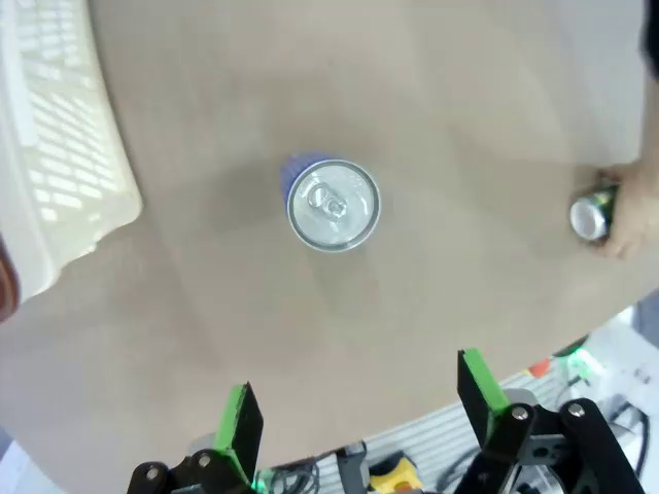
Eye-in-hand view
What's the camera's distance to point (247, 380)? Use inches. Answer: Roughly 14.7 inches
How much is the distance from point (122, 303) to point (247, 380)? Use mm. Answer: Roughly 153 millimeters
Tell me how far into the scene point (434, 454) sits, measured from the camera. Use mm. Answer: Roughly 657 millimeters
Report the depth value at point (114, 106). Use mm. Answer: Roughly 270 millimeters
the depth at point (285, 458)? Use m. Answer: Roughly 0.420 meters
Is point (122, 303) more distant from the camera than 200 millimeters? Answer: Yes
